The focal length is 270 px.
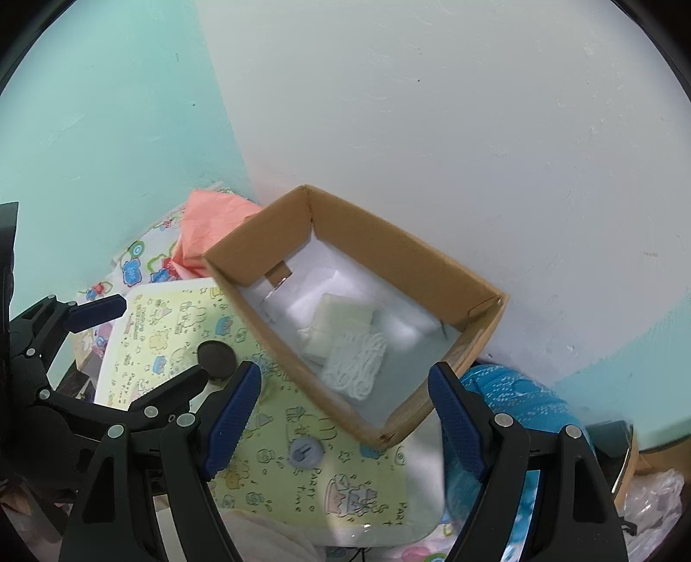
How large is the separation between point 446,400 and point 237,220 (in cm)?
41.5

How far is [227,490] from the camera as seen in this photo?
216 millimetres

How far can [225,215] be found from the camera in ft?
1.342

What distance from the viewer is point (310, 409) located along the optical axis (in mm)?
318

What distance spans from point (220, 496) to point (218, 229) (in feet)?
1.284

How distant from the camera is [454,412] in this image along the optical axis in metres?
0.082

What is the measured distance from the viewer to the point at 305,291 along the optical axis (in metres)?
0.378

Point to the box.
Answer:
(238,297)

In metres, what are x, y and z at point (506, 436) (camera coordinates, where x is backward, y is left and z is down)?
(-0.064, -0.053, 0.046)

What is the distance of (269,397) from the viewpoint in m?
0.316

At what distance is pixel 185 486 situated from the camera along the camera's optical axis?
0.143ft

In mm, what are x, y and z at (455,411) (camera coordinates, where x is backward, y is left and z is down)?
(-82, -40, 42)

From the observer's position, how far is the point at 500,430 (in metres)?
0.067

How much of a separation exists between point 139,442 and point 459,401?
11.2 cm
